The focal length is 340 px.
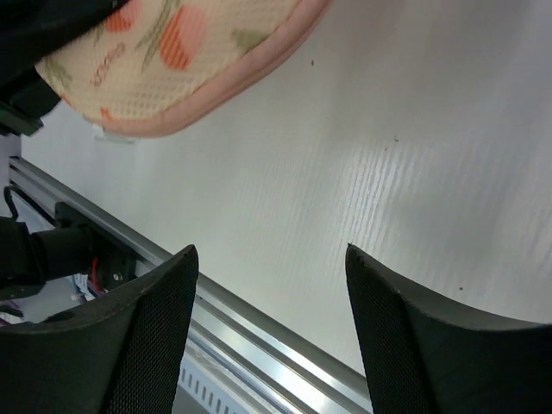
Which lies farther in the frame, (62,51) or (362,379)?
(362,379)

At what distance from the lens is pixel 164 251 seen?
14.43 inches

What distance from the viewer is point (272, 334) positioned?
28.9cm

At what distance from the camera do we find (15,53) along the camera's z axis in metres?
0.144

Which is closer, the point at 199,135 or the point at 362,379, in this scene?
the point at 362,379

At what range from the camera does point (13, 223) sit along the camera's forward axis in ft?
1.219

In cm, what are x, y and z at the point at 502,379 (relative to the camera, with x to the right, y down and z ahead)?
(3.5, 2.6, 5.2)

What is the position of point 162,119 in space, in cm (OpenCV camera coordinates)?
(-3.9, -3.1, 11.9)

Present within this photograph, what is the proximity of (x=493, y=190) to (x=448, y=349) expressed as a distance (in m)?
0.157

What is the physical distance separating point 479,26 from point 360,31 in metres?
0.068

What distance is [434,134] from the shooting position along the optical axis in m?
0.199

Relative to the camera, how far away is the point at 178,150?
0.334 meters

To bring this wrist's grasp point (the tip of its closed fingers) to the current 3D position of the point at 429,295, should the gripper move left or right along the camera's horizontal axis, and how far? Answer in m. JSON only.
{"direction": "right", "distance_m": 0.044}

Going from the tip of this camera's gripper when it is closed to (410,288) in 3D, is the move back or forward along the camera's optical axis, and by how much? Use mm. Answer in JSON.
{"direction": "back", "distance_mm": 52}

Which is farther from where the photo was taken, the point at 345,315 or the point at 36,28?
the point at 345,315

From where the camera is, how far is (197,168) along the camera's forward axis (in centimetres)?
32.1

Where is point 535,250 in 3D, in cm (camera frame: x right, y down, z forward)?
(13.8, 2.3, 17.7)

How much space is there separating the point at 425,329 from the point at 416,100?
16.9 centimetres

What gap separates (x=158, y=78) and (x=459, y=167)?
0.167 meters

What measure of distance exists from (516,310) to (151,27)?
0.227m

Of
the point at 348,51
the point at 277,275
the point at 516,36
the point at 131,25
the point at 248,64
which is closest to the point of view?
the point at 248,64

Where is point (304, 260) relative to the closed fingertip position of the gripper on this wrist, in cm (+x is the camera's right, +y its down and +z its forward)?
(2.6, 2.0, 11.3)

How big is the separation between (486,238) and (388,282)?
4.81 inches

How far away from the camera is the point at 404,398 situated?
0.082 meters

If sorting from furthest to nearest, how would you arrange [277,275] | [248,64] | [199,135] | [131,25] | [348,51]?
[199,135], [277,275], [348,51], [131,25], [248,64]

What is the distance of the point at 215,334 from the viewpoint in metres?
0.331

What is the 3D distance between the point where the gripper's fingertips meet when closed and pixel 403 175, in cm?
11.2
